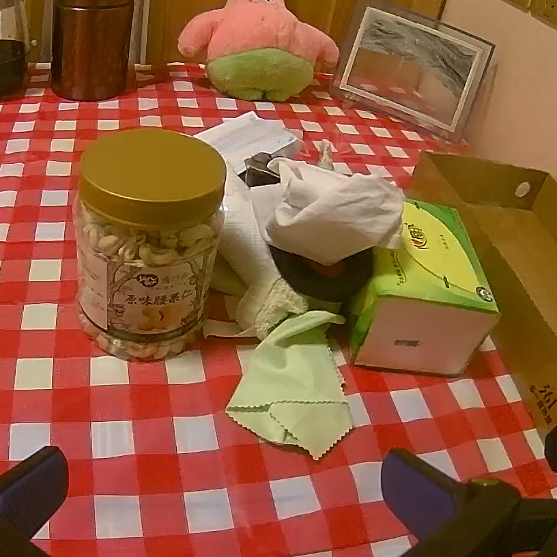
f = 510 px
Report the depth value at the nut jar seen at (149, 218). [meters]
0.285 meters
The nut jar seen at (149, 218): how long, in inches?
6.4 inches
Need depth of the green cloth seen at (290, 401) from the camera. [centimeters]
34.4 centimeters
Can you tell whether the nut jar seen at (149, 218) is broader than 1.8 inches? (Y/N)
Y
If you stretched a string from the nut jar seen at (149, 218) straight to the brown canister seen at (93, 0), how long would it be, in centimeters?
46.4 centimeters
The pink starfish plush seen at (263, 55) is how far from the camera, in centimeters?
62.2 centimeters
